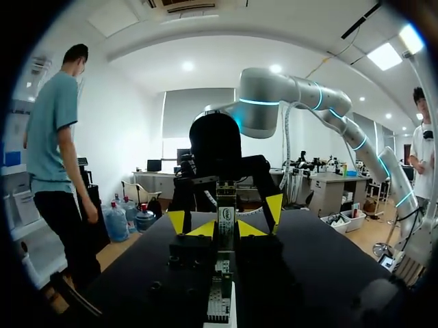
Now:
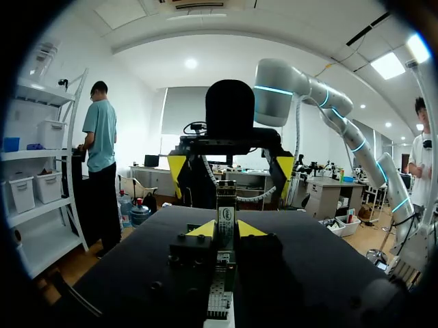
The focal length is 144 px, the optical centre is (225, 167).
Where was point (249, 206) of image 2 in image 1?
[253, 205]
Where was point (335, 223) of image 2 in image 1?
[340, 218]
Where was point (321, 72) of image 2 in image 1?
[318, 66]
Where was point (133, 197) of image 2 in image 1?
[138, 202]
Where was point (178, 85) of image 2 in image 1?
[177, 88]
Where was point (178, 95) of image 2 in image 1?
[177, 98]
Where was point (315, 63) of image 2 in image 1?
[311, 58]
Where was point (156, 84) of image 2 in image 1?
[154, 88]
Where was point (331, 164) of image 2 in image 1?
[334, 159]
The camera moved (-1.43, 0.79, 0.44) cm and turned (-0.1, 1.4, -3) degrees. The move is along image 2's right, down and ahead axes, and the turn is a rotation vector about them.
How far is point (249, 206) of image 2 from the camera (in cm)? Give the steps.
Match in image 1: (253, 205)
Lens distortion: small
With the camera's turn undone = (253, 205) rotated by (0.1, -1.4, 3) degrees = (247, 206)
Parallax in x = 247 - 249 = -2 px, too small to triangulate
Depth ≈ 286.8 cm
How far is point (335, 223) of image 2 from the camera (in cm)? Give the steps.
Match in image 1: (340, 218)
Lens distortion: too large to triangulate
Depth ≈ 144.6 cm
